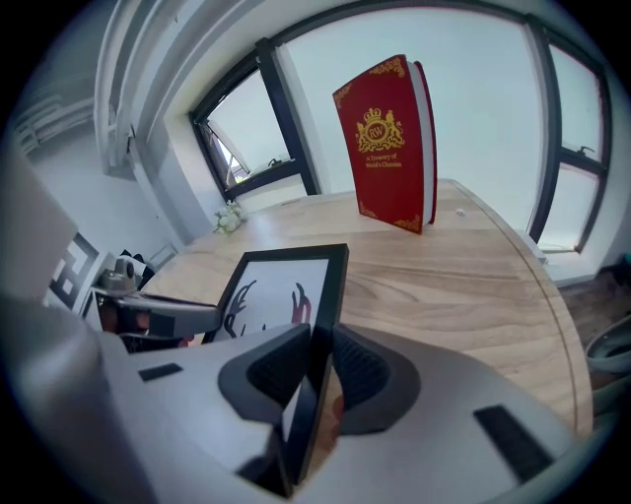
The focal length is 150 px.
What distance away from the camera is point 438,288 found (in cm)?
14.1

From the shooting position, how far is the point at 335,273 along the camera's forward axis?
0.13m

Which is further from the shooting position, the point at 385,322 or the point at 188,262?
the point at 188,262

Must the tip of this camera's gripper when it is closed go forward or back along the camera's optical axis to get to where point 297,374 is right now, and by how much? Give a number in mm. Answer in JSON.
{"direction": "back", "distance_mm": 23}

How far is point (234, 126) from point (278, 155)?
46.7cm

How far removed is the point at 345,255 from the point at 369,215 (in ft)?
0.74

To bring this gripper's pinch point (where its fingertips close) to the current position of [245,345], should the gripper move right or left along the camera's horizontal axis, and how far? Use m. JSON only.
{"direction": "left", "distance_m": 0.032}

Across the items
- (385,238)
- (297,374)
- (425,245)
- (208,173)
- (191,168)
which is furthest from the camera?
(208,173)

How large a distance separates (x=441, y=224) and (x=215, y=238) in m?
0.82

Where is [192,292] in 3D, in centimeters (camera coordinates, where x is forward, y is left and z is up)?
(29.1, 30.8, -10.5)

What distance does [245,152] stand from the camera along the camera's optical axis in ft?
3.86

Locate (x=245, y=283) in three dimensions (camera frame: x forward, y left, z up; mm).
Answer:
(153, 81, -37)

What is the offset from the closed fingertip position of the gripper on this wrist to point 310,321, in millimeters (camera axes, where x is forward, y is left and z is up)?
(9, 1, -6)

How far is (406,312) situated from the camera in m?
0.14

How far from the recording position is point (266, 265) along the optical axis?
6.13 inches

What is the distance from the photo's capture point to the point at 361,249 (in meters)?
0.24

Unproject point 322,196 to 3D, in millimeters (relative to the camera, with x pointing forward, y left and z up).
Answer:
(603, -16, 226)

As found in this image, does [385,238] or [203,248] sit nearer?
[385,238]

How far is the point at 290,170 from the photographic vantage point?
936 mm

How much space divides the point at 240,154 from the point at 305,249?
5.305 feet

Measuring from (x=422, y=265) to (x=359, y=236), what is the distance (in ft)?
0.41

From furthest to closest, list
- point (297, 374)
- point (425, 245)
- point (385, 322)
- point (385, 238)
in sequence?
point (385, 238)
point (425, 245)
point (385, 322)
point (297, 374)

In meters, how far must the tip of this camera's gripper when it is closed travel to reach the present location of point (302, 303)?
0.02

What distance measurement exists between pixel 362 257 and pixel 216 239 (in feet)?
2.14

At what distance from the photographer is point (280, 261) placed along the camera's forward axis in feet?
0.50

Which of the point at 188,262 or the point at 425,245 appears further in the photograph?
the point at 188,262

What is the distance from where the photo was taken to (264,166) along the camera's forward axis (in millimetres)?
1254
